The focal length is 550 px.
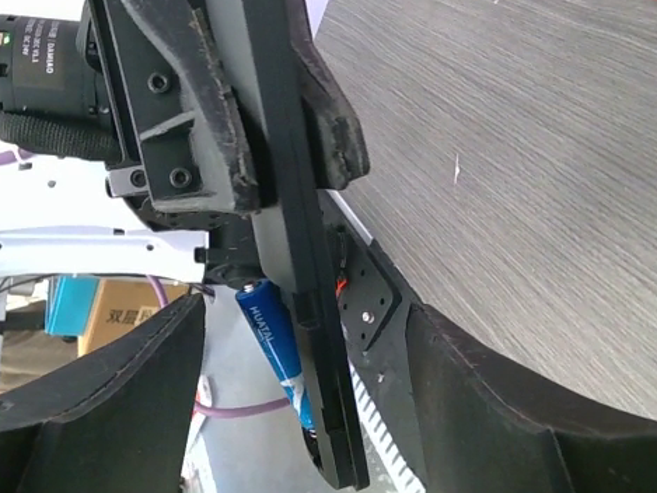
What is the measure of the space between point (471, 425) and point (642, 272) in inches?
9.92

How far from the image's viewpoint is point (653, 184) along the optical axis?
293 millimetres

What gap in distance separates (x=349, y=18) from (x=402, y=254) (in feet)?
0.911

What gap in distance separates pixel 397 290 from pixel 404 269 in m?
0.019

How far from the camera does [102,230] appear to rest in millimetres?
404

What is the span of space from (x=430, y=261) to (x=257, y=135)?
1.112 feet

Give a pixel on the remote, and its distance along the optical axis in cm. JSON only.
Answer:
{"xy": [285, 186], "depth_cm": 11.1}

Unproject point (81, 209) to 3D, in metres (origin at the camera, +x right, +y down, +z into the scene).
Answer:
(-0.152, -0.023, 0.332)

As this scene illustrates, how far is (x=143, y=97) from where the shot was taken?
0.548 ft

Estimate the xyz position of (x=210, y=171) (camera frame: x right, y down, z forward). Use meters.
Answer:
(-0.029, -0.019, 0.135)

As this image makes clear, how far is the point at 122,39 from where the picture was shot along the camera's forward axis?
0.164 m

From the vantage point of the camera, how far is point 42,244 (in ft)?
1.299

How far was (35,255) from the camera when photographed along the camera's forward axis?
40.0 cm

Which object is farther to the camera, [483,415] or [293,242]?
[293,242]

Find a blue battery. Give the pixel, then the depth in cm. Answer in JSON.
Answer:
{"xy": [282, 357], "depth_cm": 14.1}

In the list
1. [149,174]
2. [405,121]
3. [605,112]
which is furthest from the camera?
[405,121]

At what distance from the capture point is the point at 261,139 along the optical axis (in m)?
0.110

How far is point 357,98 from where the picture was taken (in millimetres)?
552

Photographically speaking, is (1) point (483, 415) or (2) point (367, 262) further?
(2) point (367, 262)
